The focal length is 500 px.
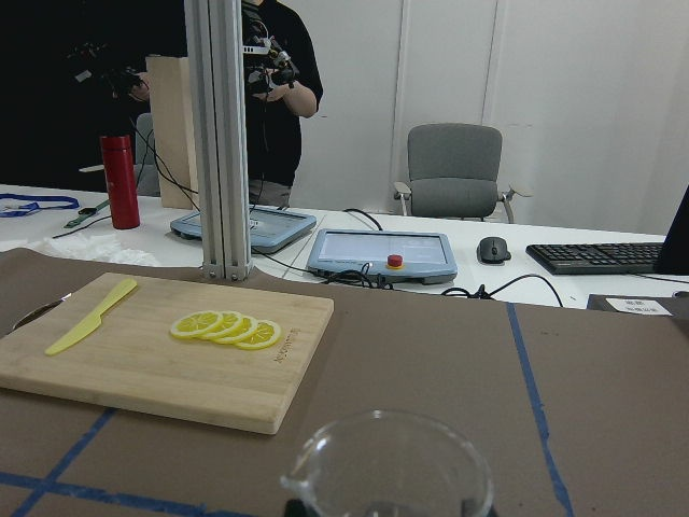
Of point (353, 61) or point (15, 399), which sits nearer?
point (15, 399)

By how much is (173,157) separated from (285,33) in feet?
1.986

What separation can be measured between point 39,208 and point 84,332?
0.988 metres

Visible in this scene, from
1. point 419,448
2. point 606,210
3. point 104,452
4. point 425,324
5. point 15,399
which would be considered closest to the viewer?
point 419,448

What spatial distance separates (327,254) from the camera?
1.033m

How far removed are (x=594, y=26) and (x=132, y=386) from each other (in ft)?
8.088

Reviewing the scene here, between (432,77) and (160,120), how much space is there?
4.860 ft

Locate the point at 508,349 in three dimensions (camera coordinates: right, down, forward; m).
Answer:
(0.190, 0.108, 0.581)

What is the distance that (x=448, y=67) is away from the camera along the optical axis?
7.719 feet

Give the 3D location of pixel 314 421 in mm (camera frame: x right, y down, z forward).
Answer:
(-28, 152, 458)

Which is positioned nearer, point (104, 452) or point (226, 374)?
point (104, 452)

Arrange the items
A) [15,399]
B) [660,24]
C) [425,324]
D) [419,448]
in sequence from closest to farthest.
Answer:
[419,448]
[15,399]
[425,324]
[660,24]

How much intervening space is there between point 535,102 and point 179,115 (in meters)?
1.744

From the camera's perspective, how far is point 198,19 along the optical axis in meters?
0.591

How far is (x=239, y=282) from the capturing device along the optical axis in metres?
0.704

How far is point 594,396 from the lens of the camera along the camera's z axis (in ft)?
1.654

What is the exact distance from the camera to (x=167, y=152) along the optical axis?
1344mm

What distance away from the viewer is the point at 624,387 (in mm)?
521

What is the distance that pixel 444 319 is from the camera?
0.641 m

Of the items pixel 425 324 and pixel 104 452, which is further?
pixel 425 324

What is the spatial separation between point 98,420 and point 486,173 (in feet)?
7.015

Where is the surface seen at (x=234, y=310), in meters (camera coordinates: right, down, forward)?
(-0.137, 0.066, 0.610)

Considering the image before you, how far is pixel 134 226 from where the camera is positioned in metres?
1.230
